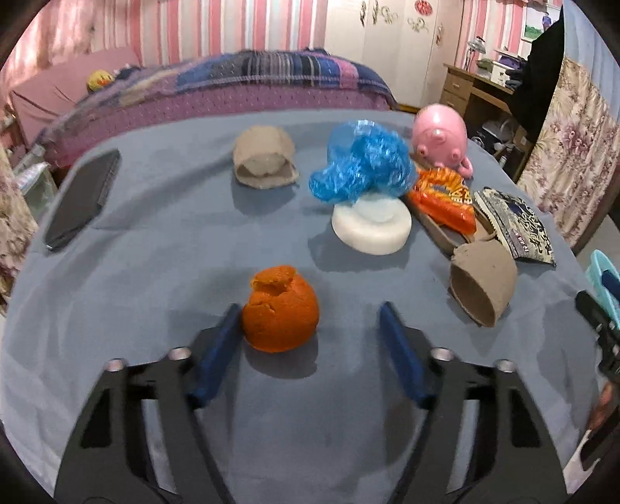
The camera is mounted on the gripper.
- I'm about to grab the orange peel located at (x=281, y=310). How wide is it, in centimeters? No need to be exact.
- 4 centimeters
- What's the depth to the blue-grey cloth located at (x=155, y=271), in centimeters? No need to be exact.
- 13 centimeters
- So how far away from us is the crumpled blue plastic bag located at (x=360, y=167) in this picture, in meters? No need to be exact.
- 0.14 meters
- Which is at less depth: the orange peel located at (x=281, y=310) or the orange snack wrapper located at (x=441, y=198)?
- The orange peel
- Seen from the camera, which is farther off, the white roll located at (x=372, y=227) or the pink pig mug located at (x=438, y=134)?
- The pink pig mug
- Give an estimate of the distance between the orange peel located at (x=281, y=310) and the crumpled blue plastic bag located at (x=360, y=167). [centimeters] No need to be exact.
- 10 centimeters
